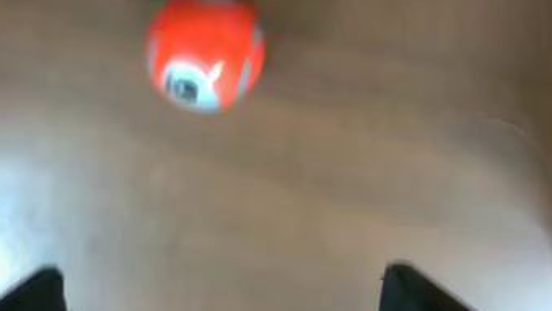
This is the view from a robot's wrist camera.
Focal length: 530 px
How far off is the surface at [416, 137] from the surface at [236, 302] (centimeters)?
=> 14.4
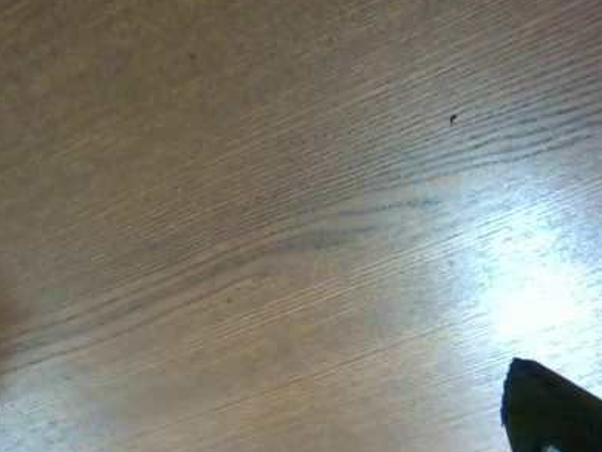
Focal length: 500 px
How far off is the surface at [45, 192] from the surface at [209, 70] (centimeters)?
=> 10.4
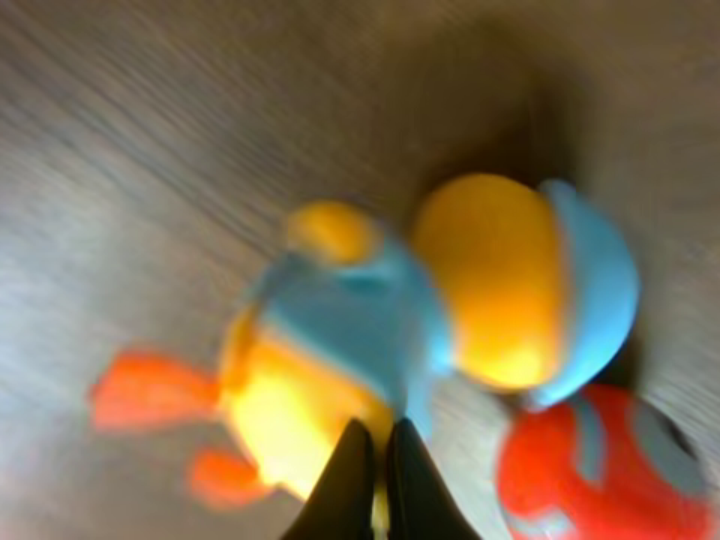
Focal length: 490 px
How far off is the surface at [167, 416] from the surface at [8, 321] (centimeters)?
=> 7.0
